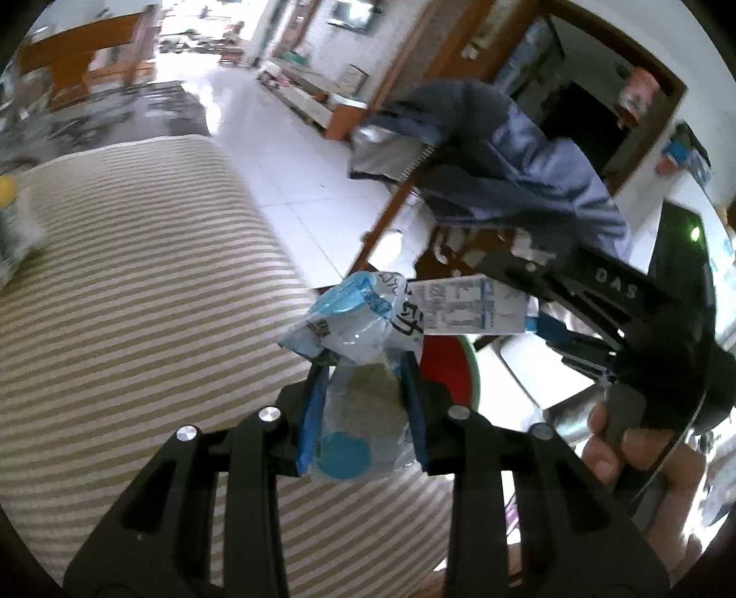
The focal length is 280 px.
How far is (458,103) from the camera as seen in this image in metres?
0.421

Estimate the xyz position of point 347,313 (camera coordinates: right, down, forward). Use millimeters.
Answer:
(-7, 9, 105)

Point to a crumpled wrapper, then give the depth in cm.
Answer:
(354, 321), 10.5 cm

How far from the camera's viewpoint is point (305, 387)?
0.090 meters

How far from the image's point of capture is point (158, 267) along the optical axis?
17.5 cm

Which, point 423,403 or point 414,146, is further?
point 414,146

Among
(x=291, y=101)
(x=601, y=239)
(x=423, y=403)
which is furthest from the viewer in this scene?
(x=291, y=101)

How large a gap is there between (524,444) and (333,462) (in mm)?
68

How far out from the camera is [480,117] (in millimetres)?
400

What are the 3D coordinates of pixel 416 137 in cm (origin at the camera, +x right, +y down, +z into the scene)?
(9.7, -28.7, 48.1)

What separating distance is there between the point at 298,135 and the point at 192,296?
242.7 cm

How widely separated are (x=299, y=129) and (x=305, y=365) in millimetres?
2586

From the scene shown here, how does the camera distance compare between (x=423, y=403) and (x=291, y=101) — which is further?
(x=291, y=101)

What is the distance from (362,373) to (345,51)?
3.328m

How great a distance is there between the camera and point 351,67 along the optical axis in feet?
7.309

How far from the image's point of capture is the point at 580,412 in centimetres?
112.1

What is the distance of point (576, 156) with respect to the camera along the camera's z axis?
1.132ft

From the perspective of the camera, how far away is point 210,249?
0.208 m
